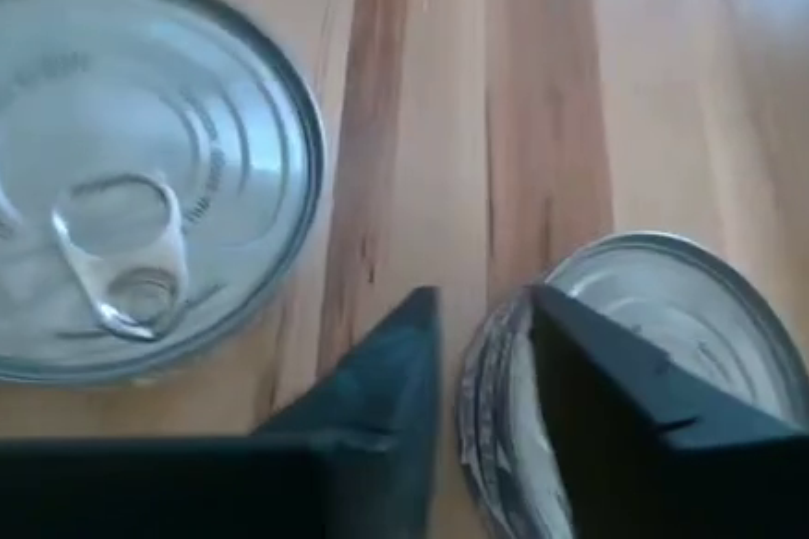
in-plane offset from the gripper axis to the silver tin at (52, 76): left: 0.08 m and up: 0.04 m
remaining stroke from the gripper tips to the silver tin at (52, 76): 0.02 m
